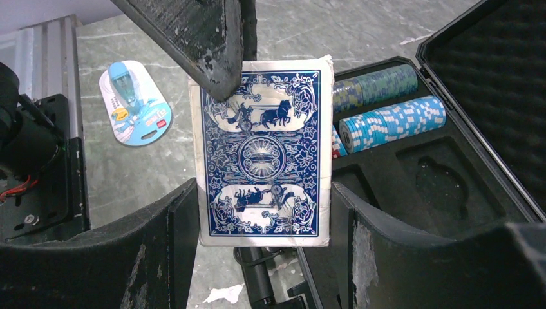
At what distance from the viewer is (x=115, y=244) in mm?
67

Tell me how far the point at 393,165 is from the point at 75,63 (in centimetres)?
49.7

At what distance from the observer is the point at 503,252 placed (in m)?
0.04

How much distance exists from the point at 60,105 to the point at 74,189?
140 mm

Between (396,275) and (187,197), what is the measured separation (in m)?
0.09

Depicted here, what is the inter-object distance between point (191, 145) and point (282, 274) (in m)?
0.20

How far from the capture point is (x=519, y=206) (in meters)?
0.25

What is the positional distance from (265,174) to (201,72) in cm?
5.3

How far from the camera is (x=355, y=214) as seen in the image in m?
0.10

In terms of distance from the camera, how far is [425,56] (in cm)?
34.0

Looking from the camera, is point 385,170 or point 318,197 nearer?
point 318,197

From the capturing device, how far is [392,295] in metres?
0.07

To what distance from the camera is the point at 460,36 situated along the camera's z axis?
1.083 ft

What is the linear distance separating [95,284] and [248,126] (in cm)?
8.3

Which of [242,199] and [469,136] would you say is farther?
[469,136]

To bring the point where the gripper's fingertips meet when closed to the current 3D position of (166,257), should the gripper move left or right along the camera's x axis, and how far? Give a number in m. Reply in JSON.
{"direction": "left", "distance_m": 0.032}

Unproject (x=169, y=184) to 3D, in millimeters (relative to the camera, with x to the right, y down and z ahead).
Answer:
(-131, 38, 336)

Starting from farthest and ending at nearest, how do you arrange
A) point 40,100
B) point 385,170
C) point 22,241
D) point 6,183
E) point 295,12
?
point 295,12 → point 40,100 → point 6,183 → point 22,241 → point 385,170

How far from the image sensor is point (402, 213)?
0.25 meters

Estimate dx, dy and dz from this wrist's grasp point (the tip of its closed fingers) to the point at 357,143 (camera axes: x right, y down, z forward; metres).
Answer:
(0.085, -0.029, 0.130)

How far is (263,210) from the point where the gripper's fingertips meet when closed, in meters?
0.02

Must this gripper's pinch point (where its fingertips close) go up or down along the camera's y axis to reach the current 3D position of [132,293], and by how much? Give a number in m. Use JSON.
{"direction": "down", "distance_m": 0.018}

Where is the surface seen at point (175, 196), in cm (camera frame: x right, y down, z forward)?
(-4.3, 1.8, 11.7)

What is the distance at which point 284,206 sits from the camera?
0.437 feet

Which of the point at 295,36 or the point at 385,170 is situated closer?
the point at 385,170

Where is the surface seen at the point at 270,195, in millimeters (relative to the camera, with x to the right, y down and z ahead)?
(-4, 20, 132)

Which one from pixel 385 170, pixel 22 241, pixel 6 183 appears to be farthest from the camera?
pixel 6 183
